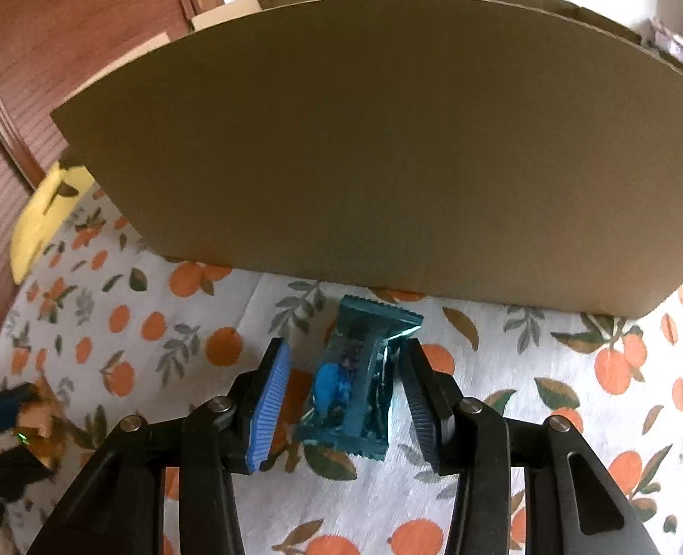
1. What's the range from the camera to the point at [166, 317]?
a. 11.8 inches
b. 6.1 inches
b.
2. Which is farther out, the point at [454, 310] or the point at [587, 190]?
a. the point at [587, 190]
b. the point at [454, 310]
b.
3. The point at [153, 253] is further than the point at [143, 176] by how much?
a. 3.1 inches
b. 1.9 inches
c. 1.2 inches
a.
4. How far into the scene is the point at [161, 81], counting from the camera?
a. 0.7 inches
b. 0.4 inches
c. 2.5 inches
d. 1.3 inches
c.
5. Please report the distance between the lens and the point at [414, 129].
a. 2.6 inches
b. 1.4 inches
a.
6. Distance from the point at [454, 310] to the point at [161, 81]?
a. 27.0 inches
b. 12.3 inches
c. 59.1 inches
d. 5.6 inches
d.
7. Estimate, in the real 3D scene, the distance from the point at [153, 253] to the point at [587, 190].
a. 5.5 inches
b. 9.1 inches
b.
